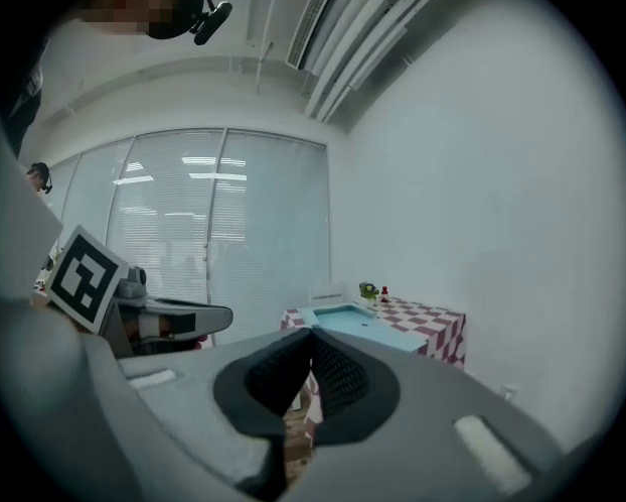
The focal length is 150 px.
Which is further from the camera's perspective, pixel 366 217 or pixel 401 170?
pixel 366 217

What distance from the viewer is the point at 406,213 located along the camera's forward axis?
946 millimetres

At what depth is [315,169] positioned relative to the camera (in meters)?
1.461

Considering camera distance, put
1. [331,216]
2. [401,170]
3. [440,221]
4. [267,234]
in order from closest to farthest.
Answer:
[440,221] < [401,170] < [267,234] < [331,216]

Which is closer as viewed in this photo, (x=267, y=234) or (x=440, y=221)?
(x=440, y=221)

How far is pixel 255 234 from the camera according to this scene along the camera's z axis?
1.221 meters

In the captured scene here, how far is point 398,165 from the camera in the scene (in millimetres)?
984

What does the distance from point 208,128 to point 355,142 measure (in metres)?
1.562

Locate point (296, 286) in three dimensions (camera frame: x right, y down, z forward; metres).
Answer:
(-0.147, 0.317, 1.310)

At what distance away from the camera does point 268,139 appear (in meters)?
1.312

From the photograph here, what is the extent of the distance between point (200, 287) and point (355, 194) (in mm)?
1677

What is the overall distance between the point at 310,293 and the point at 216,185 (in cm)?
125.8

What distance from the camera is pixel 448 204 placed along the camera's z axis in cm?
66.4

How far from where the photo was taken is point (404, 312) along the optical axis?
699mm

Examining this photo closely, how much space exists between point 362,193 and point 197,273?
5.370 ft

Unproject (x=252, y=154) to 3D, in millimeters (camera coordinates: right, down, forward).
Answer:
(-579, -921, 1250)

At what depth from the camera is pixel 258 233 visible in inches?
48.42

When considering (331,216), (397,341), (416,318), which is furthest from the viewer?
(331,216)

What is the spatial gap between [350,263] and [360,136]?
138.3 cm

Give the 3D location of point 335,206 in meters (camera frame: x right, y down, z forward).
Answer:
(0.230, -0.456, 1.492)

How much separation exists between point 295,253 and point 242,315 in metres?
0.699

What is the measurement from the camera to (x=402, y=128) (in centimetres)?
89.4
